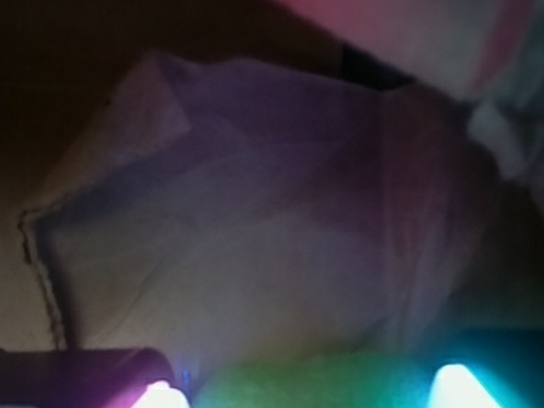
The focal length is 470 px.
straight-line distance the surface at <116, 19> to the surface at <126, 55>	0.7 cm
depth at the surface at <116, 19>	8.4 cm
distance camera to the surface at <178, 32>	8.4 cm
